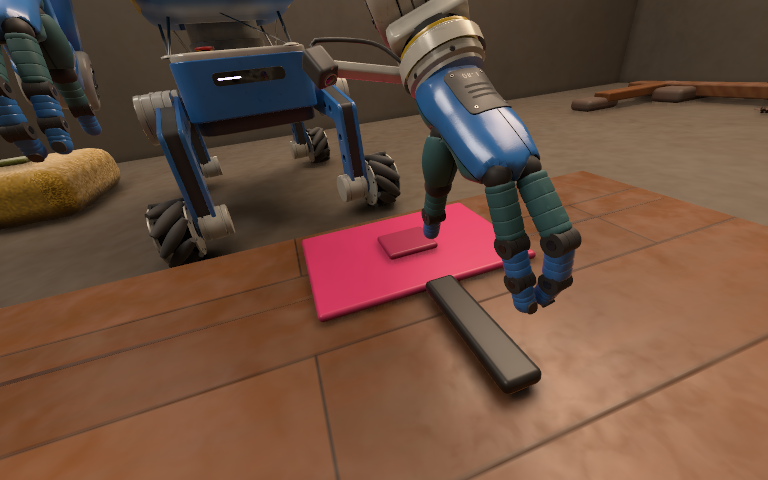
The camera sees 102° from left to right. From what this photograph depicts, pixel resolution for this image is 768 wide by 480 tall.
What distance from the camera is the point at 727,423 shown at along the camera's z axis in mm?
214

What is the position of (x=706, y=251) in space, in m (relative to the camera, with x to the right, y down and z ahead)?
(0.390, 0.014, 0.379)

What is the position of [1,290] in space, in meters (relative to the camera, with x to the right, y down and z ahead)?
(-0.699, 0.092, 0.573)

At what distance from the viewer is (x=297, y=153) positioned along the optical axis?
3.483 feet

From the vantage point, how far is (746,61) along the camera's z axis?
1.60 metres

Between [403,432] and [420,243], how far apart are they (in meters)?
0.24

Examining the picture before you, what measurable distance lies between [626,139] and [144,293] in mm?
1302

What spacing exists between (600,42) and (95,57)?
2.75m

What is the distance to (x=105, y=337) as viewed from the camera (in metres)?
0.35

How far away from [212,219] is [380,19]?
0.47 meters

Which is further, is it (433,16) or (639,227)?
(639,227)

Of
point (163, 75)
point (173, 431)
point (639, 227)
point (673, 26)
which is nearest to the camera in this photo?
point (173, 431)

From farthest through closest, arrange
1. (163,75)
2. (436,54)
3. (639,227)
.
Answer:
(163,75)
(639,227)
(436,54)

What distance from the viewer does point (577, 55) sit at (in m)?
2.01

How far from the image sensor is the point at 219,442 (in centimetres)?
23.8

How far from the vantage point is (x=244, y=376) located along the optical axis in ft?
0.94

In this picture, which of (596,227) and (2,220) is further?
(2,220)

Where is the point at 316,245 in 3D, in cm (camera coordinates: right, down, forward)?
(-10.0, 0.8, 46.6)

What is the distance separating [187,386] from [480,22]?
2.10m

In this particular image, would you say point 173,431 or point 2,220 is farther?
point 2,220

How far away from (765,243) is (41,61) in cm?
75.8

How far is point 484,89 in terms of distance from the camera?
207 millimetres

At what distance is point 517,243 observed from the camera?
0.19 m
